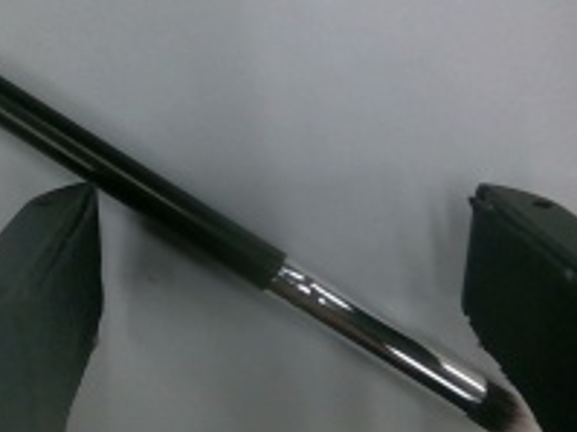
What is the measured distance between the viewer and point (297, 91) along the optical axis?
0.353 feet

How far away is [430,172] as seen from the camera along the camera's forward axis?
11.1cm

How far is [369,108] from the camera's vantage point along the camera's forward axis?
109 mm

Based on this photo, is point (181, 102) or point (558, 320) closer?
point (558, 320)

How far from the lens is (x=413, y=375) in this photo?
0.372ft

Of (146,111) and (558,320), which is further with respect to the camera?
(146,111)

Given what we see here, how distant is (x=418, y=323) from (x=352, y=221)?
0.022 meters

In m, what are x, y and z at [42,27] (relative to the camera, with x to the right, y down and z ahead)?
(-0.043, -0.033, 0.104)

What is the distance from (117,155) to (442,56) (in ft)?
0.188

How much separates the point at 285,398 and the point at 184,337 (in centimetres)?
2.2

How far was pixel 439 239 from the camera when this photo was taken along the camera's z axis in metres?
0.113

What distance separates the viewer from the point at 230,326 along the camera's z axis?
11.4 cm

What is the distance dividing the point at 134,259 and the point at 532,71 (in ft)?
0.248

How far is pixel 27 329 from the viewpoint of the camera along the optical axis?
6.3 cm

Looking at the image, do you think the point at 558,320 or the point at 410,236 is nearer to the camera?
the point at 558,320

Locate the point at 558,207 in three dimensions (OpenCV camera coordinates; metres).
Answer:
(0.035, -0.001, 0.087)

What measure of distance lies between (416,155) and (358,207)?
13 mm

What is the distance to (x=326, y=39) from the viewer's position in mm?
106

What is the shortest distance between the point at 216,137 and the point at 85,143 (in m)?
0.022

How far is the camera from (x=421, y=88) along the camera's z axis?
109 millimetres

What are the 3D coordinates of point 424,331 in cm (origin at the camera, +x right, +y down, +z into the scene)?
(2.4, 2.1, 11.6)
